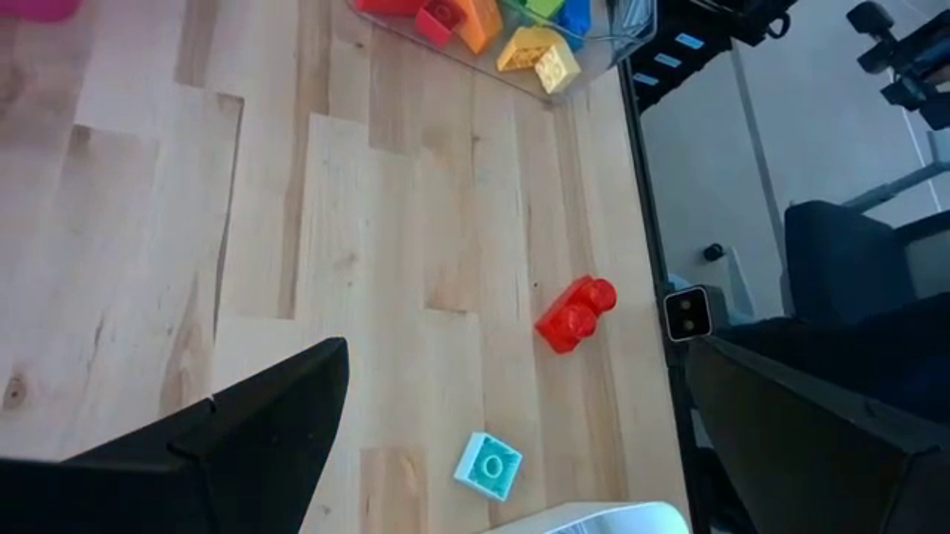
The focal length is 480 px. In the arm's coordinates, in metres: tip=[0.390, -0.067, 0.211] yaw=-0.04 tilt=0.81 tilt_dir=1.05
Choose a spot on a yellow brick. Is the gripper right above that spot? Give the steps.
Yellow brick: at (555, 67)
Where the gripper would land: (339, 412)
Offset right in the picture ~ 0.161 m
Offset up in the picture ~ 0.311 m
Picture right, in the arm's axes = (cos(yaw), sin(yaw)) = (cos(-0.04), sin(-0.04)) = (0.999, -0.040)
Picture up, in the arm's axes = (-sin(yaw), cos(yaw)) = (0.040, 0.999)
Move = offset right * picture right + offset up * picture up = 0.161 * (0.999, -0.040) + 0.311 * (0.040, 0.999) = (0.173, 0.304) m
New position = tip + move = (0.390, -0.067) + (0.173, 0.304) = (0.563, 0.237) m
Distance to move = sqrt(0.173**2 + 0.304**2) = 0.350 m
Lined up (within 0.02 m)? 0.350 >= 0.02, so no
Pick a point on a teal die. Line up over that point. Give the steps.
Teal die: at (490, 462)
Where the gripper would land: (339, 412)
Offset right in the picture ~ 0.098 m
Offset up in the picture ~ -0.029 m
Picture right, in the arm's axes = (cos(yaw), sin(yaw)) = (cos(-0.04), sin(-0.04)) = (0.999, -0.040)
Picture up, in the arm's axes = (-sin(yaw), cos(yaw)) = (0.040, 0.999)
Move = offset right * picture right + offset up * picture up = 0.098 * (0.999, -0.040) + (-0.029) * (0.040, 0.999) = (0.097, -0.033) m
New position = tip + move = (0.390, -0.067) + (0.097, -0.033) = (0.487, -0.100) m
Distance to move = sqrt(0.097**2 + (-0.033)**2) = 0.102 m
Lined up already (within 0.02 m)? 0.102 >= 0.02, so no
